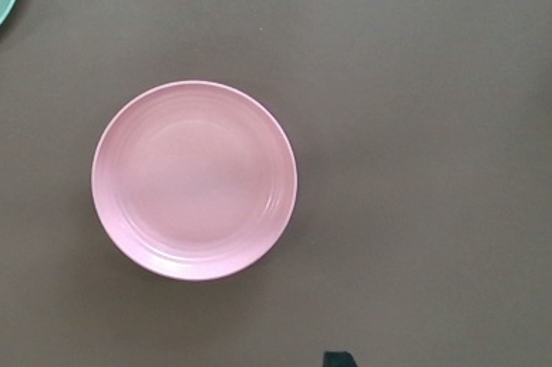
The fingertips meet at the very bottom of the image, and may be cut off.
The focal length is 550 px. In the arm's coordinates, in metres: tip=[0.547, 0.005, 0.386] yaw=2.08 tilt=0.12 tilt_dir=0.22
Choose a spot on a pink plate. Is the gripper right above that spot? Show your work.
Pink plate: at (194, 172)
Where the gripper would land: (199, 139)
Gap right in the picture ~ -0.006 m
Gap up in the picture ~ -0.034 m
Picture right, in the arm's axes = (cos(yaw), sin(yaw)) = (cos(2.08), sin(2.08)) = (-0.487, 0.873)
Picture up, in the arm's axes = (-sin(yaw), cos(yaw)) = (-0.873, -0.487)
Move = gap right * picture right + gap up * picture up = -0.006 * (-0.487, 0.873) + (-0.034) * (-0.873, -0.487) = (0.033, 0.011) m
New position = tip + move = (0.547, 0.005) + (0.033, 0.011) = (0.580, 0.016) m
Distance to move = sqrt(0.033**2 + 0.011**2) = 0.035 m
Lined up (within 0.02 m)? 0.035 >= 0.02, so no
